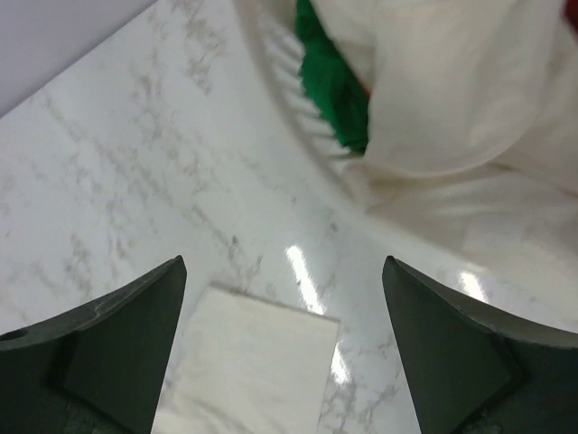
[INFO] the spot at pixel <502, 53> depth value: 23.6 cm
[INFO] farther one between the spot at pixel <504, 406> and the spot at pixel <228, 386>: the spot at pixel <228, 386>
[INFO] deeper object, the spot at pixel <125, 202> vs the spot at pixel <480, 408>: the spot at pixel <125, 202>
[INFO] the spot at pixel <275, 385> camera range: 45.0 cm
[INFO] the spot at pixel <254, 29> distance from lens: 40.4 cm
[INFO] real distance the spot at pixel <480, 408> to the spot at pixel <502, 53>: 24.4 cm
[INFO] range the spot at pixel <228, 386> to the spot at pixel <254, 29>: 45.2 cm
